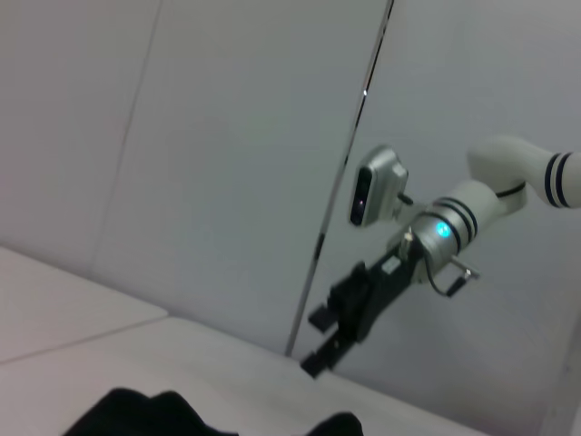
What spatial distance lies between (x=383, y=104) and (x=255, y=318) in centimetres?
37.7

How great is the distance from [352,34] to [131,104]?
37.2cm

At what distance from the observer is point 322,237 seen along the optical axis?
0.832 m

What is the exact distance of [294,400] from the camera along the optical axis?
66.9cm

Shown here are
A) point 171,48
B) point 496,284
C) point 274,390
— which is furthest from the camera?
point 171,48

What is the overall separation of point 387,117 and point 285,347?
37.6 cm

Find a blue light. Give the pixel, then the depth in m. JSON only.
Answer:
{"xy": [442, 230], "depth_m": 0.564}

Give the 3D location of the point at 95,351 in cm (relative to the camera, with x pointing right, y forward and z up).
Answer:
(-21.7, 64.1, -14.9)

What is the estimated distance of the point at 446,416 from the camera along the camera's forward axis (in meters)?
0.783

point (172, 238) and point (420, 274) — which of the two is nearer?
point (420, 274)

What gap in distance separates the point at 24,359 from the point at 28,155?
496 millimetres

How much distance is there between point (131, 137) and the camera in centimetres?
91.0

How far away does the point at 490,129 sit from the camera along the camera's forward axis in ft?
2.556

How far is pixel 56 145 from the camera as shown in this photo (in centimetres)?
94.2

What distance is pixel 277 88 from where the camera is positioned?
84.9 centimetres

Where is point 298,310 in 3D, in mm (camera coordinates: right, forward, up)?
(21, 838, -134)

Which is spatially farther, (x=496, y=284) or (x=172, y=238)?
(x=172, y=238)

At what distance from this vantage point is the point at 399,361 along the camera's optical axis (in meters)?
0.801
